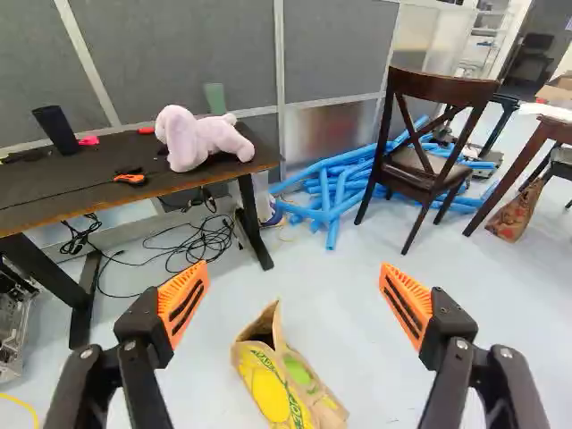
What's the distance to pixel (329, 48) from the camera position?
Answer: 119.0 centimeters
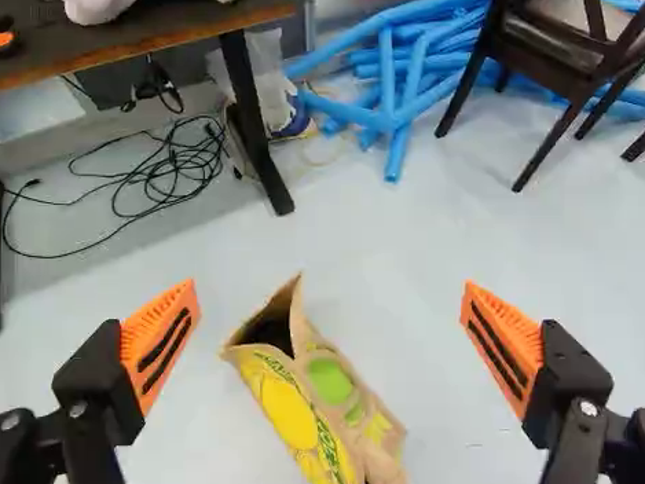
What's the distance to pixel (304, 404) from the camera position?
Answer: 64.5 centimeters
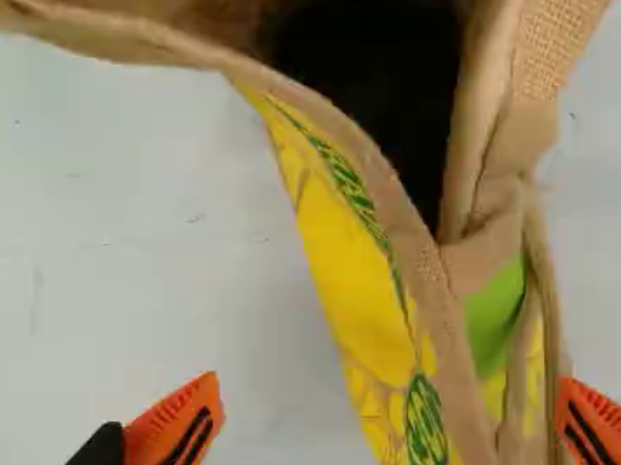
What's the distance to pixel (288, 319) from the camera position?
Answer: 45.0 centimeters
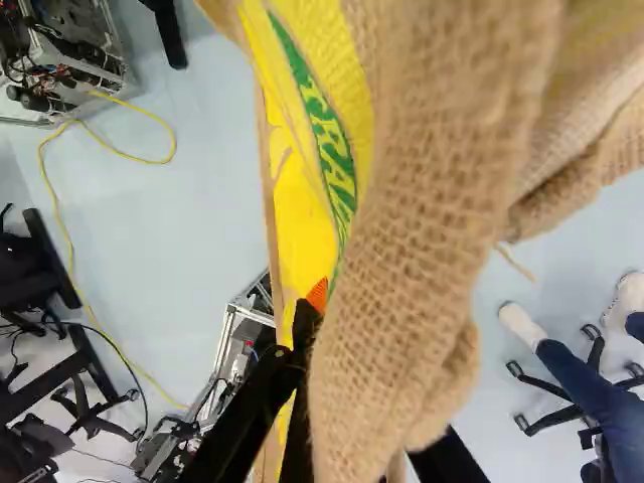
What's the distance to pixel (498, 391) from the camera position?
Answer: 128.5 centimeters
